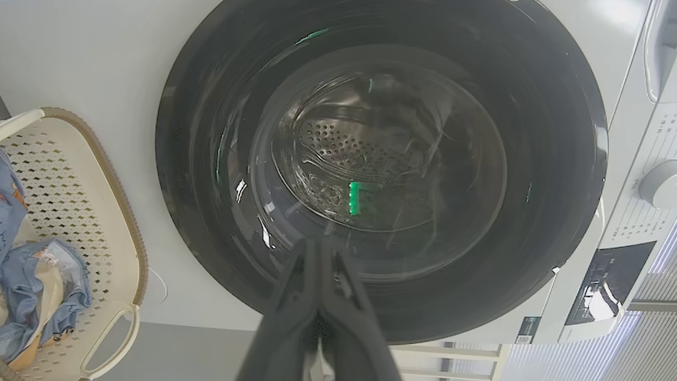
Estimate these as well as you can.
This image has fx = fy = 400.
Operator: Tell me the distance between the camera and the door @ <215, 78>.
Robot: around 38.5cm
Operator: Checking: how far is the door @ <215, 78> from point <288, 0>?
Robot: around 10.3cm
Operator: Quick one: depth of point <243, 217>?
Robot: around 49.5cm
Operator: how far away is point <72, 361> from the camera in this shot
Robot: around 45.3cm
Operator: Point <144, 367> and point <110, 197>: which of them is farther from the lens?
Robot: point <144, 367>
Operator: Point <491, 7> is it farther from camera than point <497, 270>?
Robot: no
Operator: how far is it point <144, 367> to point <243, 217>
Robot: around 51.0cm
